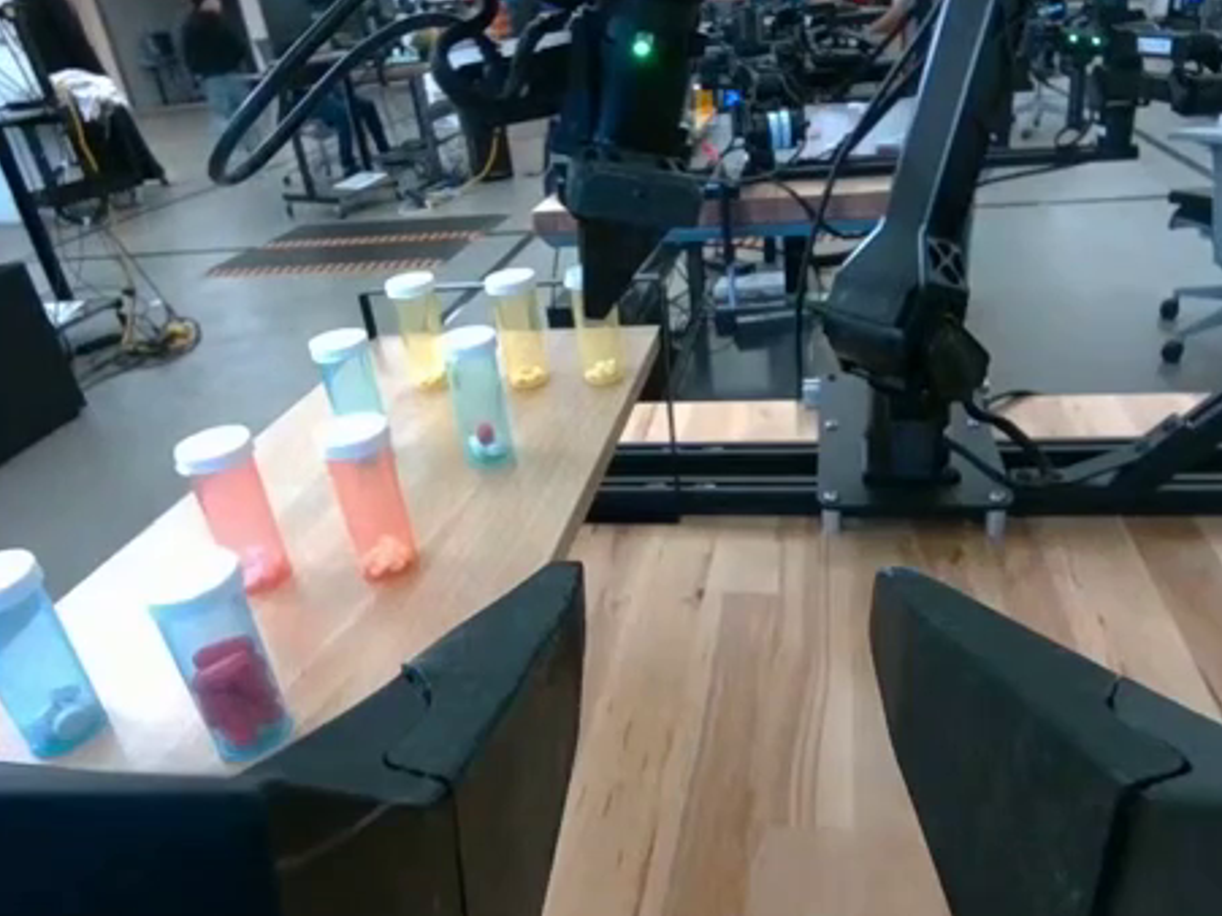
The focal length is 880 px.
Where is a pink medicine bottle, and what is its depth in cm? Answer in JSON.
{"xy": [215, 456], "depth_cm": 31.1}
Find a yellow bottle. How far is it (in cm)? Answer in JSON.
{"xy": [510, 285], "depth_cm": 47.8}
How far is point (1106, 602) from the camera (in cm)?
50.0
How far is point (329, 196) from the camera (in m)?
5.480
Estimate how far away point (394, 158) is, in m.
5.760
